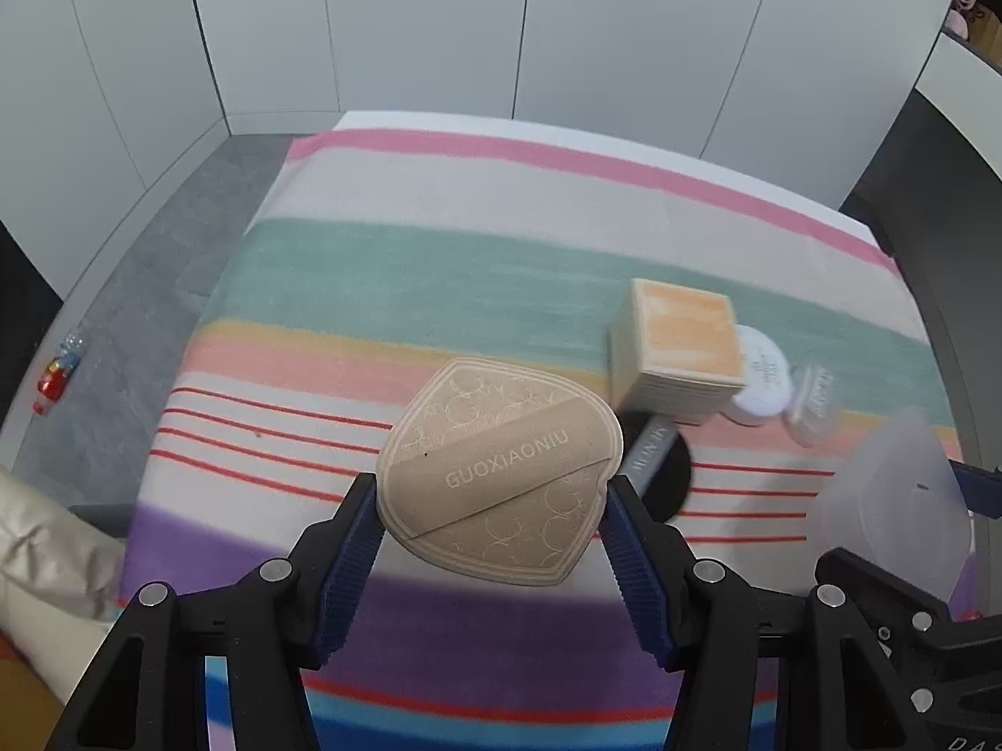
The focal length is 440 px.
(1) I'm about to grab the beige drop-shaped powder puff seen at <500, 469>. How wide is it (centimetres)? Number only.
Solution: 6.1
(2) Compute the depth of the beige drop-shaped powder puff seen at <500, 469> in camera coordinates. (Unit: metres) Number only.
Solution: 0.115
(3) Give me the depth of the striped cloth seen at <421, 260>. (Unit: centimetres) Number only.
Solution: 24.4
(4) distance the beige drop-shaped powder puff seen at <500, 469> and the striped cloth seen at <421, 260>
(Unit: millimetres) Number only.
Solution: 162
